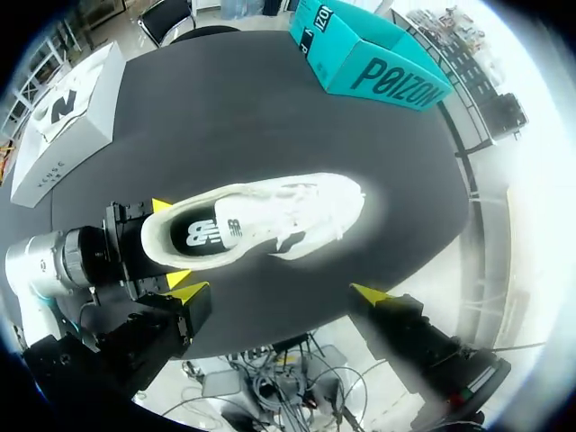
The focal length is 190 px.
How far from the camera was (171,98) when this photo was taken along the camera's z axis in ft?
0.868

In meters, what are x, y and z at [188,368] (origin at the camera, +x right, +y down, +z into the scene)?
(-0.602, 0.973, 0.829)

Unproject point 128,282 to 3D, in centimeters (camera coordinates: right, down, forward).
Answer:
(-20.4, 8.5, 18.1)

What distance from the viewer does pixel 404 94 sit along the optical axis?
332 millimetres

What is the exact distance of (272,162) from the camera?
0.950 ft

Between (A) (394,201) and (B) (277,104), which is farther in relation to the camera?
(A) (394,201)

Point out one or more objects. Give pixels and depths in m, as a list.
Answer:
- insole (211,232): 0.226 m

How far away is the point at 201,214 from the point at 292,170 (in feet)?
0.507

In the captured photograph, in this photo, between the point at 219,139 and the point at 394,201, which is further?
the point at 394,201

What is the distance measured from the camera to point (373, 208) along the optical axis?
1.053 feet

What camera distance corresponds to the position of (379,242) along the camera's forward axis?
31.7cm

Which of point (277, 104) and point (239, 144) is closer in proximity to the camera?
point (239, 144)

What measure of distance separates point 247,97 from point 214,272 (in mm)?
303

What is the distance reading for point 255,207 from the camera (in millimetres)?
193

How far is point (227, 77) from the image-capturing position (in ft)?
0.956

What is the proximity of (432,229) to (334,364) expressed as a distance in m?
0.805

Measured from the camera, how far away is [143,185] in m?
0.243

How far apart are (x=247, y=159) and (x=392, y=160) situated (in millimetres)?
302
